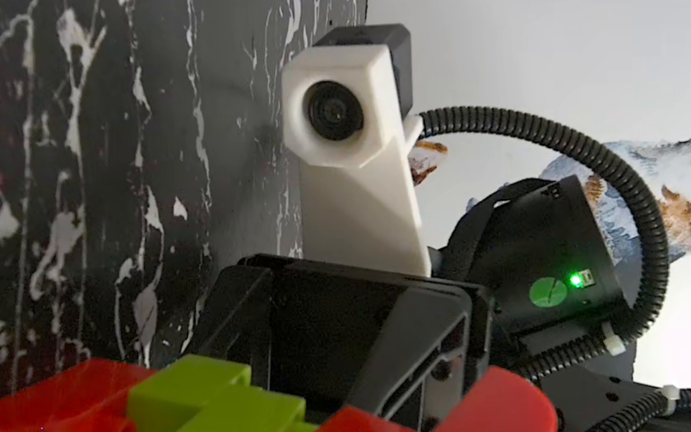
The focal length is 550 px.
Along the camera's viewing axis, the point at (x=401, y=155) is 0.174 meters out.
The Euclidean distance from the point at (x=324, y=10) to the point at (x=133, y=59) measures 0.232 meters.
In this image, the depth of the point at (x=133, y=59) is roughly 0.141 meters.
